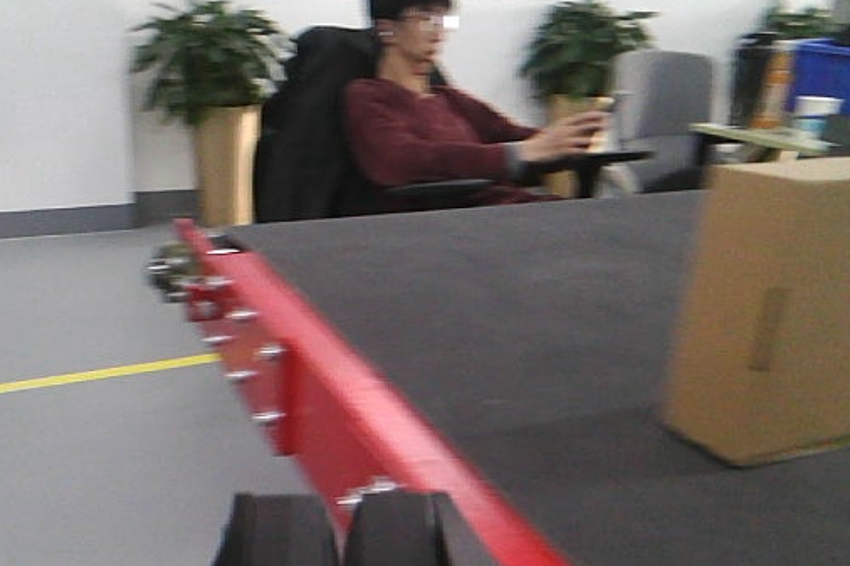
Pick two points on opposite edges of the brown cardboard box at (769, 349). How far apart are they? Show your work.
Real size ≈ 17.5 cm
Opposite edges: (769, 163), (769, 461)
Size in the image = 461 - 163 = 298 px
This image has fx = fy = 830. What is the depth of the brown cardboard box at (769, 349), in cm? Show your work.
Depth = focal length × real size / size in the image = 830 × 17.5 / 298 = 48.7 cm
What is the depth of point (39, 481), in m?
1.799
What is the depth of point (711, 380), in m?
0.517
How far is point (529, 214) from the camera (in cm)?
106.1
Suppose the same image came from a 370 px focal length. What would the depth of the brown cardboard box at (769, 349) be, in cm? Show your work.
Depth = focal length × real size / size in the image = 370 × 17.5 / 298 = 21.7 cm
